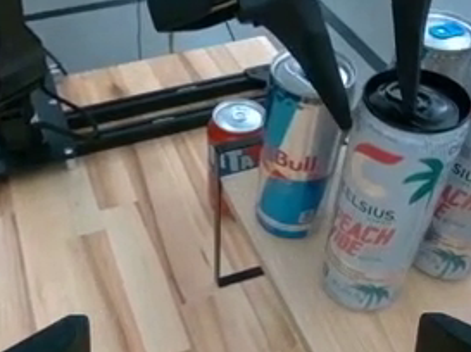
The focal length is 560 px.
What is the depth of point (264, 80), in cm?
77.3
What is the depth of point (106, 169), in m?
0.688
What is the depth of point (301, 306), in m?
0.383
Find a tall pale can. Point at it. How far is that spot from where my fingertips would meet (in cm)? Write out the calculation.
Where the fingertips would meet: pixel (261, 333), depth ≈ 10.9 cm
Tall pale can: pixel (383, 183), depth ≈ 28.4 cm
Ahead = object depth − fingertip depth = 28.4 − 10.9 = 17.5 cm
Right of the fingertips ≈ 8.0 cm
Down from the fingertips ≈ -4.6 cm
Straight-line distance = √(ahead² + right² + down²) = √(17.5² + 8.0² + (-4.6)²) = 19.8 cm
